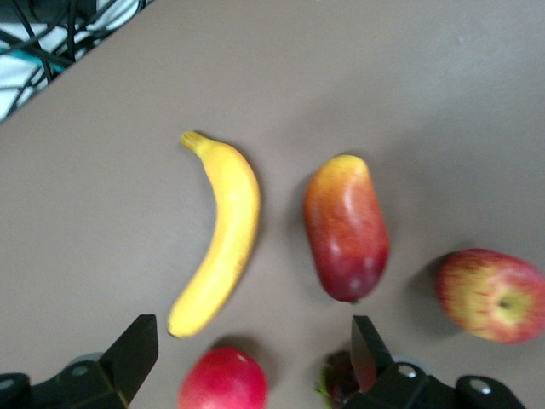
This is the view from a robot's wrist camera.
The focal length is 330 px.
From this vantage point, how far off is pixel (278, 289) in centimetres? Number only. 31.9
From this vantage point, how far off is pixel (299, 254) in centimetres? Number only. 31.5
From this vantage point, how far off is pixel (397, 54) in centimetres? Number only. 29.0
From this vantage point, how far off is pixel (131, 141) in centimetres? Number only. 31.8
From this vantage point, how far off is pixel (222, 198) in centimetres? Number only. 28.3
